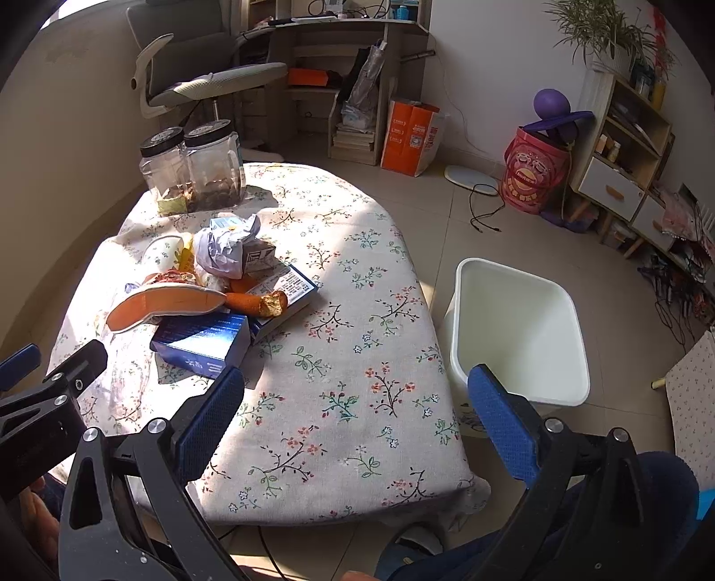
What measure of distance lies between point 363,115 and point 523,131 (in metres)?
0.715

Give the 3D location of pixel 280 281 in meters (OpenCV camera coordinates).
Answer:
(-0.097, -0.014, 0.339)

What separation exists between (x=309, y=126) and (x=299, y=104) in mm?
166

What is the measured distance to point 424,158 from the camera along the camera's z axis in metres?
1.127

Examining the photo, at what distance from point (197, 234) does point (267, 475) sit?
0.937 feet

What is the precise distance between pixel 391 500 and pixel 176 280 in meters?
0.321

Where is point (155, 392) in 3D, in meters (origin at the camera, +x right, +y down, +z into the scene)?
(-0.237, 0.118, 0.244)

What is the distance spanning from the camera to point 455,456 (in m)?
0.228

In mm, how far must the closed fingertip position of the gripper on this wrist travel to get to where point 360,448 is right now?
156

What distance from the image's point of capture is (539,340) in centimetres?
42.7

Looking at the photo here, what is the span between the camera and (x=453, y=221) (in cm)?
94.9

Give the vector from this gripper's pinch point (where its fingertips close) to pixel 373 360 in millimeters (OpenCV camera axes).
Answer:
(17, 39, 167)

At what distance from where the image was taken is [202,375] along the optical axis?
10.49 inches

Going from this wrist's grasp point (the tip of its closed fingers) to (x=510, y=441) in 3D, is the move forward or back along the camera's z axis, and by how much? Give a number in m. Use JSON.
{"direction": "back", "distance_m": 0.060}

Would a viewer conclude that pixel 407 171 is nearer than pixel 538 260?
No

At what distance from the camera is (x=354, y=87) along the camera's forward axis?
93.5 centimetres

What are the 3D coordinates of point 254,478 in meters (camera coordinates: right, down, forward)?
(-0.097, 0.176, 0.204)

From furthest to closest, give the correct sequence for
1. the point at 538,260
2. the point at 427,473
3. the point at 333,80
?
the point at 333,80
the point at 538,260
the point at 427,473

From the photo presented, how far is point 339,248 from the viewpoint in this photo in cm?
41.0

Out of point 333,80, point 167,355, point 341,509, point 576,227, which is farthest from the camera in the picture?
point 333,80

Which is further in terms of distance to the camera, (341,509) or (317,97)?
(317,97)

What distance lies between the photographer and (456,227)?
3.031 ft

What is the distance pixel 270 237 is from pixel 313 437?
1.017ft

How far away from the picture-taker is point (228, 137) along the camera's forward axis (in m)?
0.397

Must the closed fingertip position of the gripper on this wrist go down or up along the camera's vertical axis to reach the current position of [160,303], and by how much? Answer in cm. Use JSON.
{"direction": "up", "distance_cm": 2.5}

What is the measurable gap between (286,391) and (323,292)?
0.453 feet
